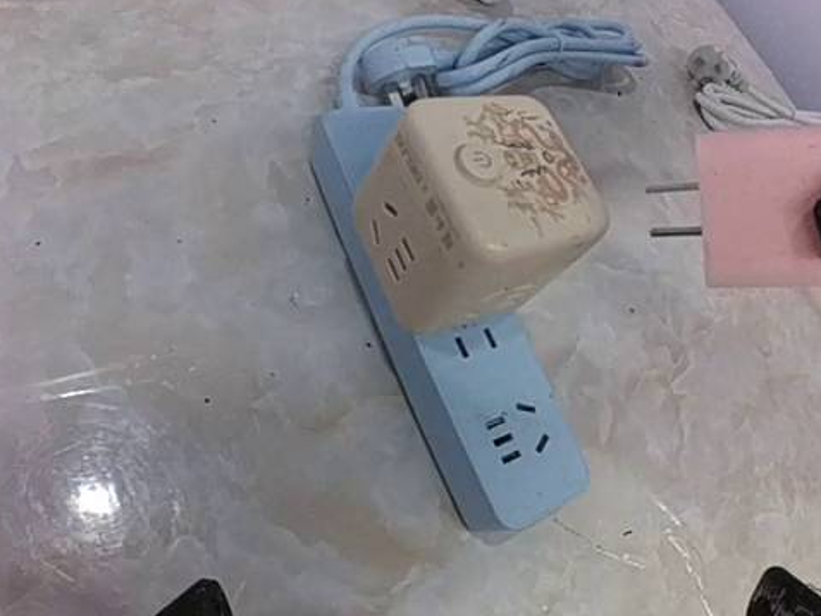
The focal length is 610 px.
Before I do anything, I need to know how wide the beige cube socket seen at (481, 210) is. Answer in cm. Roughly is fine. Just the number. 7
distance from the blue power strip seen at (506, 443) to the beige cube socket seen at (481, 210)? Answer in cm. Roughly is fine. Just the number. 8
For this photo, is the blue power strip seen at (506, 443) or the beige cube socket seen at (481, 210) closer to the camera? beige cube socket
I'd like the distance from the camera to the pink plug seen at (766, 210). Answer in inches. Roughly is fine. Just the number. 5
